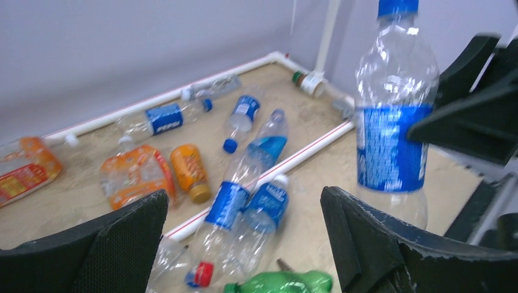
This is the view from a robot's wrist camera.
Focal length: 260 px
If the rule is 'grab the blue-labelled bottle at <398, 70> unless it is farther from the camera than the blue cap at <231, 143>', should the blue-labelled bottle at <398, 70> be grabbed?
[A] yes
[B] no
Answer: [A]
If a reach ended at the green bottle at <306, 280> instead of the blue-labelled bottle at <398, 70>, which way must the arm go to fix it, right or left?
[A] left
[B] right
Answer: [B]
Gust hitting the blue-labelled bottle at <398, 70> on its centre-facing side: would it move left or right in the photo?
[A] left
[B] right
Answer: [B]
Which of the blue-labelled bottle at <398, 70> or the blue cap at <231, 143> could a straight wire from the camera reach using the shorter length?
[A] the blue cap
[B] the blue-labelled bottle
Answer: [B]
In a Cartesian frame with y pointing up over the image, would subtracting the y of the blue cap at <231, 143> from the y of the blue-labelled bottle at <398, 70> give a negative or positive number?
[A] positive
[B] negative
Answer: [A]
